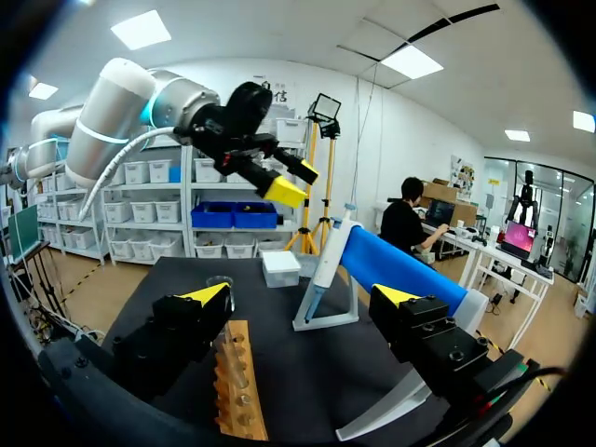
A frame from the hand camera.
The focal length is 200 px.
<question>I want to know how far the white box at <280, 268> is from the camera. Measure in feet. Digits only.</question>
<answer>1.9</answer>
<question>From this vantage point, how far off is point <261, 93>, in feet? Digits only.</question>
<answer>0.7</answer>
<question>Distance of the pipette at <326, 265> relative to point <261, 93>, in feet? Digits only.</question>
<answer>0.9</answer>
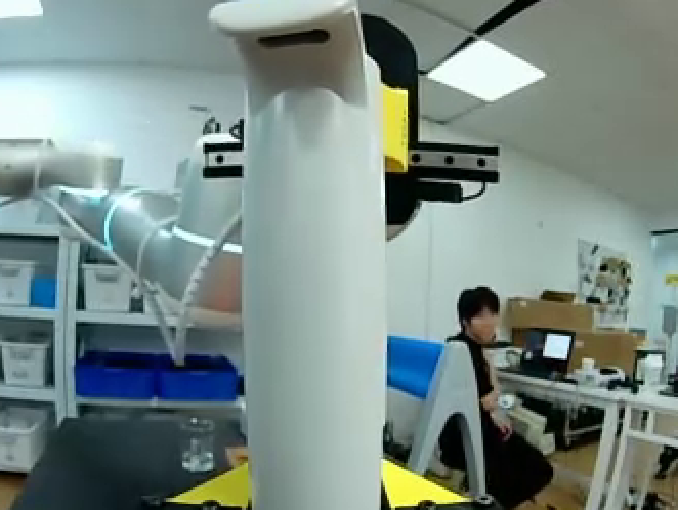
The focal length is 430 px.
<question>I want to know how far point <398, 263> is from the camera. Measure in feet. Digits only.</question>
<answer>10.5</answer>
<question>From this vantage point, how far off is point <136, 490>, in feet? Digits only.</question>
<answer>1.8</answer>
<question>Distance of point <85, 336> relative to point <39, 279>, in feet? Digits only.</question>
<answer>2.0</answer>
